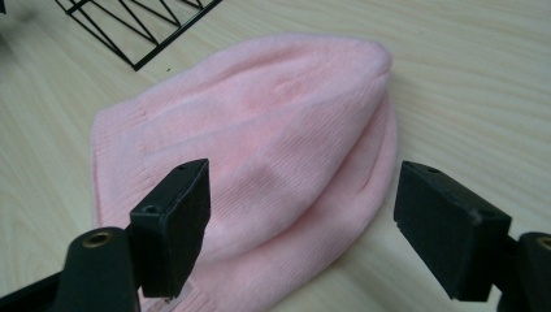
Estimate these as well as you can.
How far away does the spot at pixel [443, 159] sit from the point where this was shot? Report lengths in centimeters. About 16.7 cm.
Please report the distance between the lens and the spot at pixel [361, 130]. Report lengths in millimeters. 153 mm.
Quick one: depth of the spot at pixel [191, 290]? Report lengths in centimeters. Maybe 14.7 cm.
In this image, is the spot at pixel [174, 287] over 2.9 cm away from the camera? Yes
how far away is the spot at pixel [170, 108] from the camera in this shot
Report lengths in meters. It's 0.203 m away.
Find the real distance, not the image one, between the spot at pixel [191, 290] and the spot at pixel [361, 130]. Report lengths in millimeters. Close to 123 mm.
